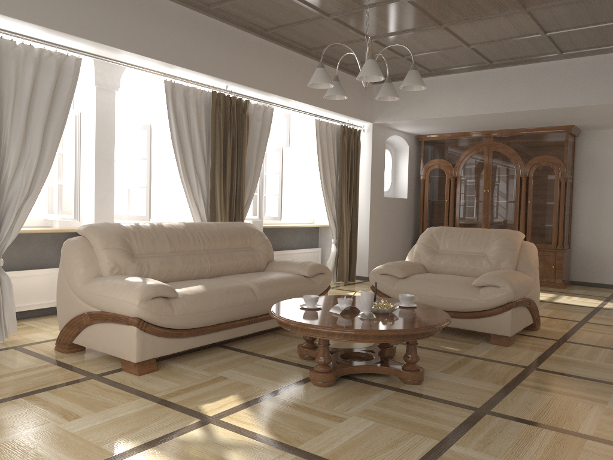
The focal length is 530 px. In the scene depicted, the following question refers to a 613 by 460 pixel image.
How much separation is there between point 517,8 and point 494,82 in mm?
1913

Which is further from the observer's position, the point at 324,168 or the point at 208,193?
the point at 324,168

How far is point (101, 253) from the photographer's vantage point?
144 inches

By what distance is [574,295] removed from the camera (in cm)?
693

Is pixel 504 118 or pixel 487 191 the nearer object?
pixel 504 118

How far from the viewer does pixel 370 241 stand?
7816 mm

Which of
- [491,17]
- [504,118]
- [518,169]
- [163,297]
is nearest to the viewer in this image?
[163,297]

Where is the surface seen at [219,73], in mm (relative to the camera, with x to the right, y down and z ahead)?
(-859, -1544, 5237)

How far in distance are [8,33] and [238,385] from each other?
9.77 feet

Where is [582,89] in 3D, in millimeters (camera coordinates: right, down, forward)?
(3156, -1607, 6078)

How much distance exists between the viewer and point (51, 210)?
4.97 m

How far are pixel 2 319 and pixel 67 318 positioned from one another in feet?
1.92

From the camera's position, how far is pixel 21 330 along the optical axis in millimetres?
4277

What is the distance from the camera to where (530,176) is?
7786 mm

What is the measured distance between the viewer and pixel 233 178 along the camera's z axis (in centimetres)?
562

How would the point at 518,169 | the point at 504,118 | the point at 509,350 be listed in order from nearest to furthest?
the point at 509,350 < the point at 504,118 < the point at 518,169

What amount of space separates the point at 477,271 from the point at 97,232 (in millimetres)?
3215

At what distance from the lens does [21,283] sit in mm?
4571

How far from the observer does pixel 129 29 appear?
14.5ft

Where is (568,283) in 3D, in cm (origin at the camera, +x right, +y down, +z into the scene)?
(382, 77, 774)

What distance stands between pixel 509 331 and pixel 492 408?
1456 mm

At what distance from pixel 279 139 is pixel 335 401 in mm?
5298

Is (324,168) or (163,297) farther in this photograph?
(324,168)
